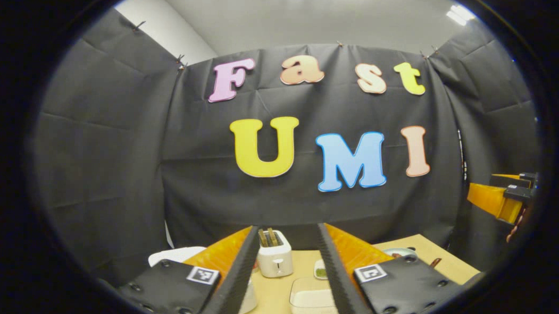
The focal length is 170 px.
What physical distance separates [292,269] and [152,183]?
0.948 metres

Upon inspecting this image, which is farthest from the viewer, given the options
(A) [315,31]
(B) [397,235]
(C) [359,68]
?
(A) [315,31]

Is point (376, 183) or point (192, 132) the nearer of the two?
point (376, 183)

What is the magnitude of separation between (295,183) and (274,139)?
0.270m

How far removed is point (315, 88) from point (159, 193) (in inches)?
46.99

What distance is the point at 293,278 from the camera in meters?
0.552

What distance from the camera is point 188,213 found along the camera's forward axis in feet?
2.900

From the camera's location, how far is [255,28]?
5.128ft

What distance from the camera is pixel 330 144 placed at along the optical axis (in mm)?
821

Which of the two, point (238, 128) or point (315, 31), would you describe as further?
point (315, 31)

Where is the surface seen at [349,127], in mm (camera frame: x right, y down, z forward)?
(362, -174, 812)

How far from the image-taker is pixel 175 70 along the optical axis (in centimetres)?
97.6

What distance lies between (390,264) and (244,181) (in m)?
0.845

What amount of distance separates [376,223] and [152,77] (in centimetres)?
173.1

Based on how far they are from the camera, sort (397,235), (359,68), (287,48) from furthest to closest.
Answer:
(287,48)
(359,68)
(397,235)

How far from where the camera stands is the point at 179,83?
976mm

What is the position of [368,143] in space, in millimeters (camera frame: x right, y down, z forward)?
(460, -80, 788)

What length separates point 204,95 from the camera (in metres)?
0.942

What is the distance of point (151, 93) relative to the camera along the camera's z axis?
814 mm

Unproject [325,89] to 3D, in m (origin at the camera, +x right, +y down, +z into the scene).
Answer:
(0.254, -0.426, 0.850)

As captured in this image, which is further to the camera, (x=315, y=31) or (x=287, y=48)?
(x=315, y=31)

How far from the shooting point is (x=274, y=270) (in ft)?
1.806

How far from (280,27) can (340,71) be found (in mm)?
1454
